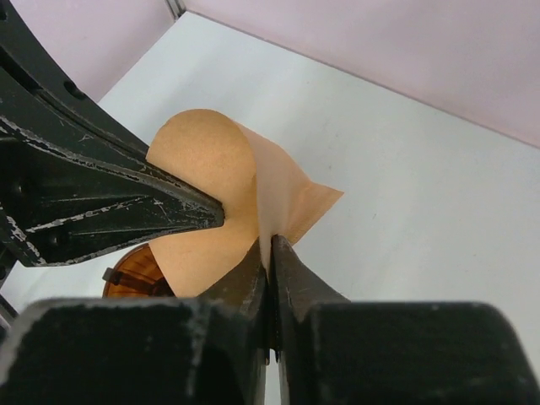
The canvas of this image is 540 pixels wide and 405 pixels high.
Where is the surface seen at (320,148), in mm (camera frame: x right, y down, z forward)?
(82, -100, 586)

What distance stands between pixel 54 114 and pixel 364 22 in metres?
0.534

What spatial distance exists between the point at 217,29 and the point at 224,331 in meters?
0.824

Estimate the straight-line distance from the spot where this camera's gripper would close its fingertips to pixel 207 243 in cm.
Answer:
3.7

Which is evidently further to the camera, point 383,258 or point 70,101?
point 383,258

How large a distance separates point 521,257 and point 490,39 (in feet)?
1.005

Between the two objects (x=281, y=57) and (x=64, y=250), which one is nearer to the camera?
(x=64, y=250)

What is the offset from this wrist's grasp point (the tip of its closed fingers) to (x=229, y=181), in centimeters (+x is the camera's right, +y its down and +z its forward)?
(-1.9, -2.7, 0.0)

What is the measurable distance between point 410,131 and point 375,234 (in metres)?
0.199

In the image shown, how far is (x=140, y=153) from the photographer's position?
0.144 m

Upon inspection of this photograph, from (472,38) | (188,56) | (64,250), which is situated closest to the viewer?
(64,250)

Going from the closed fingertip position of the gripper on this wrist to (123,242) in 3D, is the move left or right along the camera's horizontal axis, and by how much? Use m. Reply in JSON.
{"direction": "left", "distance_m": 0.069}

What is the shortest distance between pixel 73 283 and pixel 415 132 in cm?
64.4

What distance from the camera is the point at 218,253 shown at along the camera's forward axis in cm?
16.5

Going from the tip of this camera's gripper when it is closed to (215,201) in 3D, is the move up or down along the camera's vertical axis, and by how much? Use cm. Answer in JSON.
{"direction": "up", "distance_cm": 1.8}

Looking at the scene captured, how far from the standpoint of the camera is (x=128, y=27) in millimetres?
739

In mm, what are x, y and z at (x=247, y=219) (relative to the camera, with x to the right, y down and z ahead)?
(-13, 7, 158)

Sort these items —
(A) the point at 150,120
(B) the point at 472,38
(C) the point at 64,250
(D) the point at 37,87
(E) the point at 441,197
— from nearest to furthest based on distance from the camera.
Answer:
(D) the point at 37,87 → (C) the point at 64,250 → (B) the point at 472,38 → (E) the point at 441,197 → (A) the point at 150,120

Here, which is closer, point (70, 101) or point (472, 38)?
point (70, 101)

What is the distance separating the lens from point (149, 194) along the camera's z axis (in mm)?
142

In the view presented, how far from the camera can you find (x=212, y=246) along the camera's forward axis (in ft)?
0.546

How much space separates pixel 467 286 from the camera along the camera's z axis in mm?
466

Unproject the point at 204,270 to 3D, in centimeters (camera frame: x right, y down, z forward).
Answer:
(-3.5, 3.4, 16.8)

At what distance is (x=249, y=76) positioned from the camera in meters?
0.674

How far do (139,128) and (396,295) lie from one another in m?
0.567

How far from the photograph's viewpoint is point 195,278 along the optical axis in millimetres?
169

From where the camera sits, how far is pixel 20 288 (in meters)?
0.576
